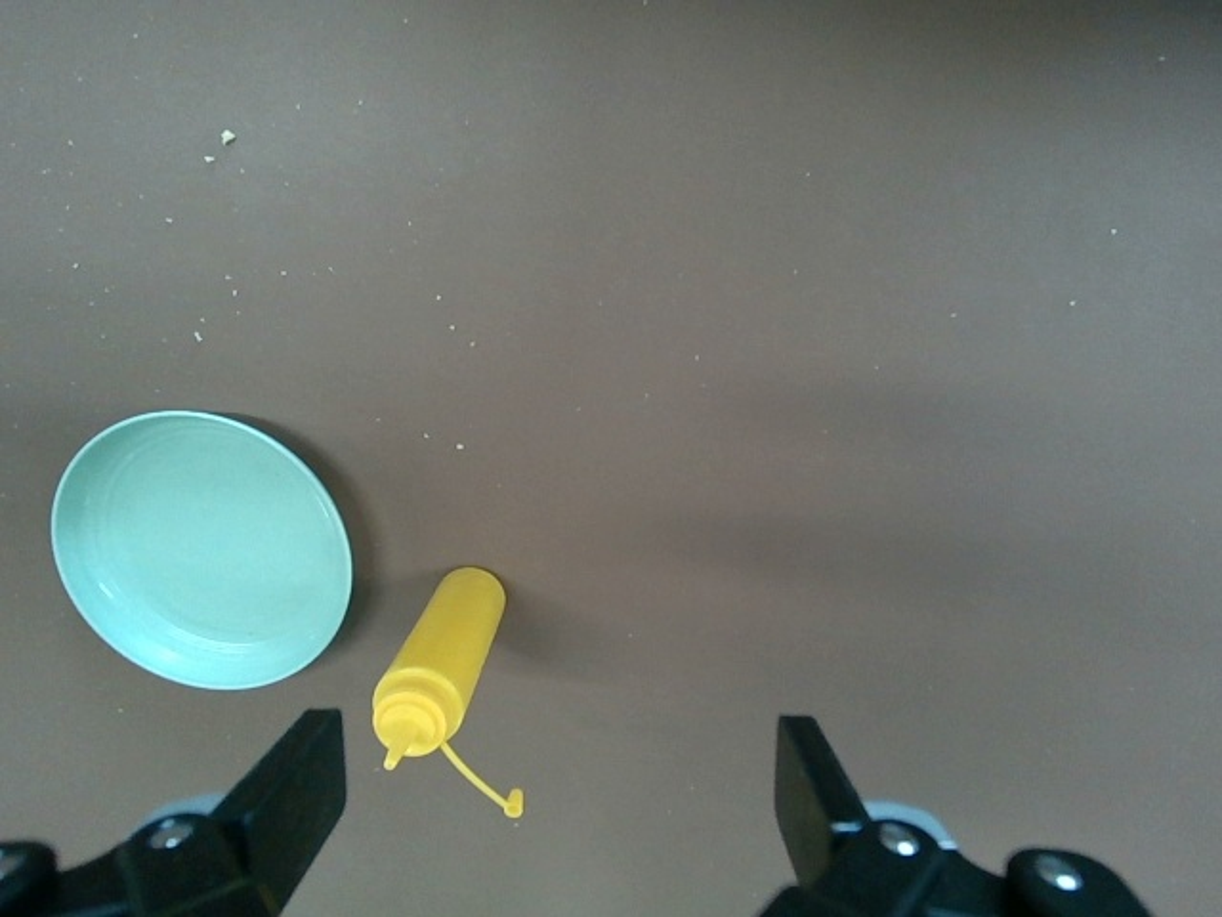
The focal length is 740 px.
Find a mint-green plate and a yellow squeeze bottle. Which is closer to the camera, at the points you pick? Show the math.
Mint-green plate: pixel (201, 543), depth ≈ 50.5 cm
Yellow squeeze bottle: pixel (422, 696), depth ≈ 37.2 cm
Comparison: 37.2 < 50.5
Closer to the camera: yellow squeeze bottle
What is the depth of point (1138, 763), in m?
0.54
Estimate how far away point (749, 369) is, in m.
0.46
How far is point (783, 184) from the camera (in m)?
0.43
